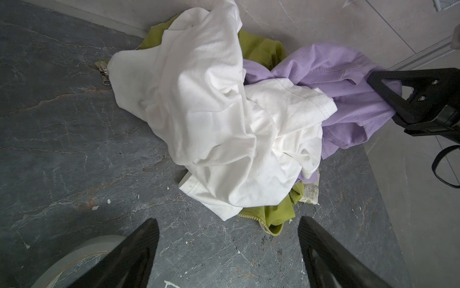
1. Going 10 centimetres along the direction the fingers point: short of the lavender cloth near (329, 67) still?
[A] No [B] Yes
B
2. Figure out the three-component gripper-frame offset to the fabric near (230, 133).
right: 0.4 centimetres / up: 0.2 centimetres / forward: 12.4 centimetres
3. Vertical misalignment, gripper frame, to the lavender cloth near (329, 67): how much and which way?
[A] down: 6.8 centimetres [B] up: 6.8 centimetres
B
4. Does the lavender cloth near (329, 67) appear on the left or right relative to the tool tip?
[A] right [B] left
A
